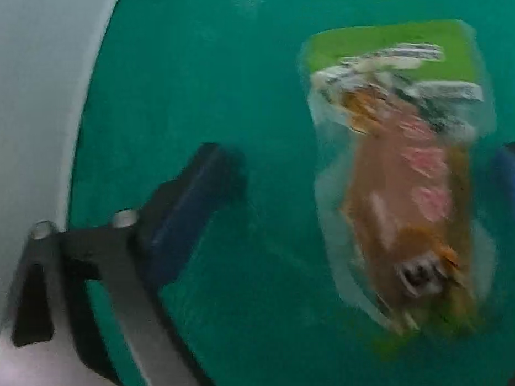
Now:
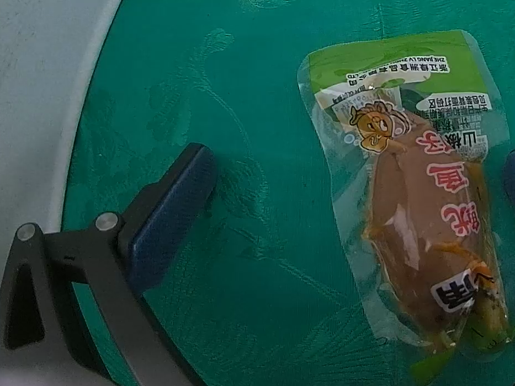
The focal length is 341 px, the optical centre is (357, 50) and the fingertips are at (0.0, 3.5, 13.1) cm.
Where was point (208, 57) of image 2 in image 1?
[203, 54]
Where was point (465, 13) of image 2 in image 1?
out of view
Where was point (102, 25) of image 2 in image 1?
[98, 31]
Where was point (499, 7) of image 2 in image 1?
out of view
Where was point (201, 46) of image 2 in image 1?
[196, 44]
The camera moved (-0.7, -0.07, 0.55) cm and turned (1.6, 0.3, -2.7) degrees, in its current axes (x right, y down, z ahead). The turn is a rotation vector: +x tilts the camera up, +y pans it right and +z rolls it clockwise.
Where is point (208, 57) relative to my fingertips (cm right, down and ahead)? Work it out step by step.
Match in image 1: (203, 54)
Lens distortion: too large to triangulate
Estimated depth: about 13.7 cm
Right of the camera: about -6.4 cm
Down from the camera: about 0.3 cm
From the fingertips = (right, down, depth) - fingertips = (-6.4, 0.3, 13.7) - (0.0, 3.5, 13.1) = (-6.4, -3.2, 0.6) cm
Between the fingers? no
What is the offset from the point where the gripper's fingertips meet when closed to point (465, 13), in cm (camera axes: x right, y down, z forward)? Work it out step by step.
Match in image 1: out of view, so can't triangulate
Estimated depth: about 15.1 cm
Right of the camera = (x - centre x) * depth / focal length = (465 - 357) * 15.1 / 341 = 4.8 cm
Down from the camera = (y - centre y) * depth / focal length = (13 - 50) * 15.1 / 341 = -1.6 cm
From the fingertips = (right, down, depth) - fingertips = (4.8, -1.6, 15.1) - (0.0, 3.5, 13.1) = (4.8, -5.1, 2.0) cm
Between the fingers? no
